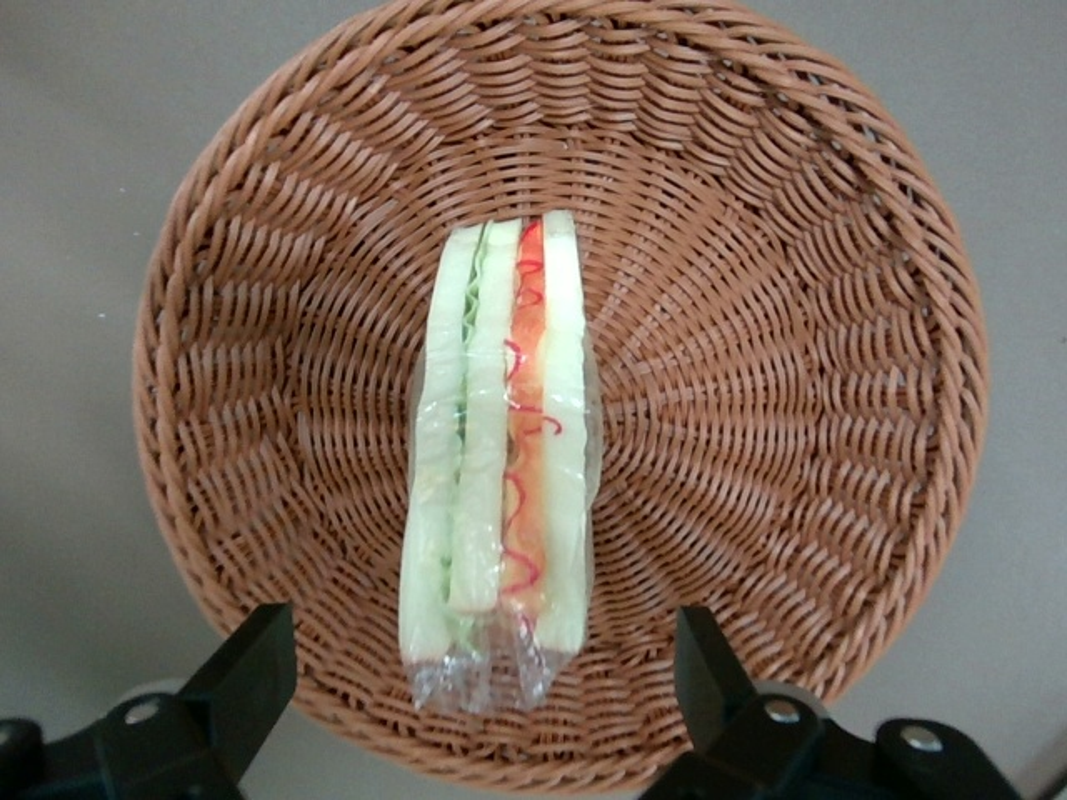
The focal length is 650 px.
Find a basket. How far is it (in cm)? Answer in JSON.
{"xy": [784, 332], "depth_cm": 25.7}
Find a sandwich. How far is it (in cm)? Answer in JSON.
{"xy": [500, 450], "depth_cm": 18.1}
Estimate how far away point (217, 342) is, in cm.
23.7
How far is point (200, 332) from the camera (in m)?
0.230
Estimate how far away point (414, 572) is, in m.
0.167
